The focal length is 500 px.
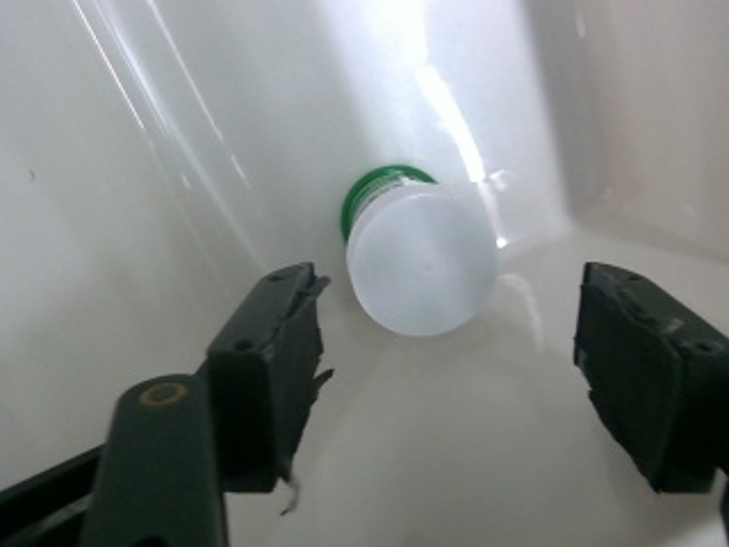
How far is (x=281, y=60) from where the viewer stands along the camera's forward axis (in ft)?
0.533

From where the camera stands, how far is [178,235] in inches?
6.97

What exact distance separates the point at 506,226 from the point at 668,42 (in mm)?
81

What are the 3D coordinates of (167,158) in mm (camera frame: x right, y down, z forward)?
(-64, -38, 169)

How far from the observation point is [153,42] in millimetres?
158

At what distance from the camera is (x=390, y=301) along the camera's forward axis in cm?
13.0

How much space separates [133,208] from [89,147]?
0.022m

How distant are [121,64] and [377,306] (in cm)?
11.1

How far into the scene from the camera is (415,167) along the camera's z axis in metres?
0.176

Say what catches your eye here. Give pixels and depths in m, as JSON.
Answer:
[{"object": "white-capped bottle", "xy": [422, 254], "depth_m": 0.127}]

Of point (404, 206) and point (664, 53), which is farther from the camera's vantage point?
point (664, 53)

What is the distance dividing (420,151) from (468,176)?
2.0 cm

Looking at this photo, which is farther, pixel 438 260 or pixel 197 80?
pixel 197 80

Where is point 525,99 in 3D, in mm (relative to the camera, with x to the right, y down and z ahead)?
(57, -62, 172)

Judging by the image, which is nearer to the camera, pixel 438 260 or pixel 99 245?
pixel 438 260

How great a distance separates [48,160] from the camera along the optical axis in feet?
0.527

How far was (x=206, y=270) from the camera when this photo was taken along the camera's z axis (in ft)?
0.598

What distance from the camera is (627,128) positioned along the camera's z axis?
17.4cm
